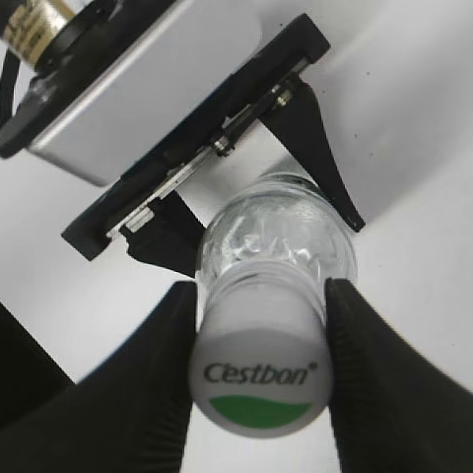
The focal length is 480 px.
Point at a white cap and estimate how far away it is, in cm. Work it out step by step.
Position in the image: (261, 371)
Endpoints: (244, 276), (271, 437)
Size in pixels = √((271 − 244)² + (437 − 276)²) = 163 px
Physical size ≈ 3.5 cm
Depth = focal length × physical size ÷ size in pixels = 480 × 3.5 ÷ 163 = 10.3 cm
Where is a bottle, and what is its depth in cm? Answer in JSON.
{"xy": [270, 224], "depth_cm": 16.4}
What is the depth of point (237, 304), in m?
0.106
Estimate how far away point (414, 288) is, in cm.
27.9
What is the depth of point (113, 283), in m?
0.308
